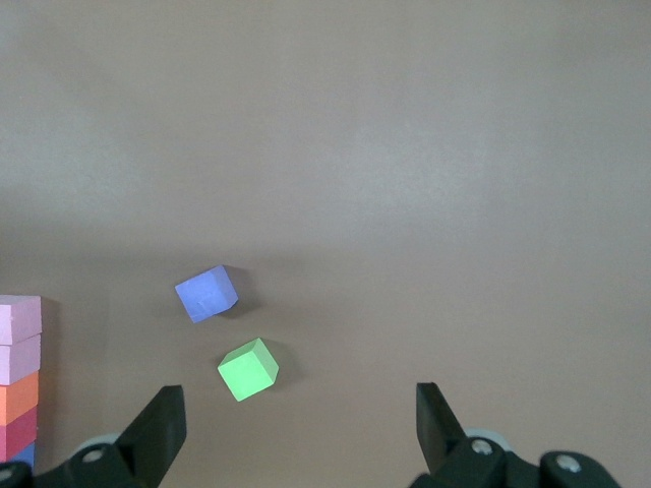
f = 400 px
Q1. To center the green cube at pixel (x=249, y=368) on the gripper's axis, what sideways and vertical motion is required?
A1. left by 3.8 inches, down by 6.3 inches

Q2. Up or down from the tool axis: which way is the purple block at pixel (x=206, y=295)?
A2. down

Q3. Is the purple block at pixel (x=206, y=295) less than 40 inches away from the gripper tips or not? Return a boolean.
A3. true

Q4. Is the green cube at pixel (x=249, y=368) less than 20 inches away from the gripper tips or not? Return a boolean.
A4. true

